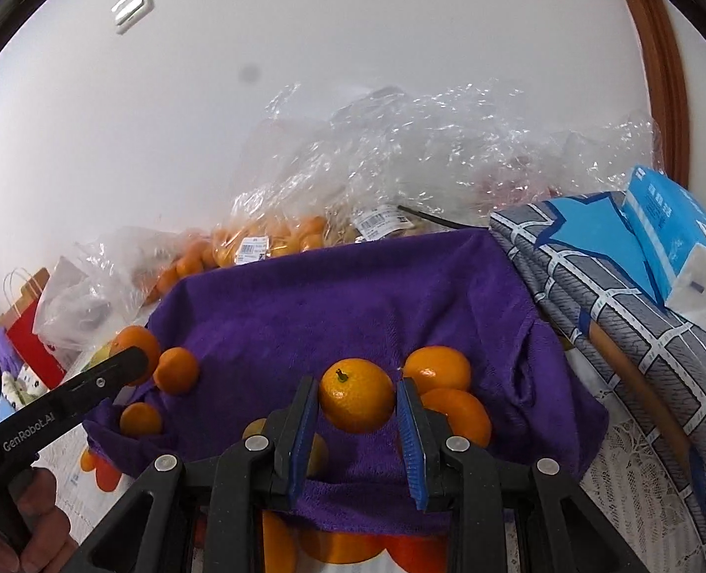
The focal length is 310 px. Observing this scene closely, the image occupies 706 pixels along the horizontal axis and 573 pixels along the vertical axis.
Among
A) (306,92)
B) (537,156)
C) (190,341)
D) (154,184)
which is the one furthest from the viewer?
(154,184)

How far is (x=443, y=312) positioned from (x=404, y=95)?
291 mm

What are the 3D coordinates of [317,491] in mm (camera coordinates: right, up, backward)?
(-14, -81, -101)

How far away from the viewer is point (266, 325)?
0.847 ft

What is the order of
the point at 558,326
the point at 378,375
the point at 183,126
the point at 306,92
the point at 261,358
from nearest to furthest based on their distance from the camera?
1. the point at 378,375
2. the point at 558,326
3. the point at 261,358
4. the point at 306,92
5. the point at 183,126

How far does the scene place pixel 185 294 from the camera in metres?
0.31

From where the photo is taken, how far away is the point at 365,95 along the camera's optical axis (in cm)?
34.0

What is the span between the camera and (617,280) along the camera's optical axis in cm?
13.8

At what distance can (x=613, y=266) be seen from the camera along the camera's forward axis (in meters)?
0.15

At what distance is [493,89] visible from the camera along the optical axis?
30.5 cm

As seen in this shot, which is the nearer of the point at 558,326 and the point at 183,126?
the point at 558,326

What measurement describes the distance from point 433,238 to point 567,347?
5.43 inches

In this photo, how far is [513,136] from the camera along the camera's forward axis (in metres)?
0.30

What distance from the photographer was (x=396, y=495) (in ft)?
0.31

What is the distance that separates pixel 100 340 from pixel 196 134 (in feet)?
1.14

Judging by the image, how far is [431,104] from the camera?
323mm

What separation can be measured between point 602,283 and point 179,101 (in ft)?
1.80

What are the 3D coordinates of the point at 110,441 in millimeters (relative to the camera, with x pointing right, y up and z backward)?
(-169, -103, -139)

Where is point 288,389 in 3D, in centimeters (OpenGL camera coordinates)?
(-4.3, -6.8, -19.1)

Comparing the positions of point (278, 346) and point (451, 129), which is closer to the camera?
point (278, 346)

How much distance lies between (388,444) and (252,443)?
9.1cm

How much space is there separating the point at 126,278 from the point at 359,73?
0.39 metres

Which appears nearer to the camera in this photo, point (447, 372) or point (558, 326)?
point (447, 372)
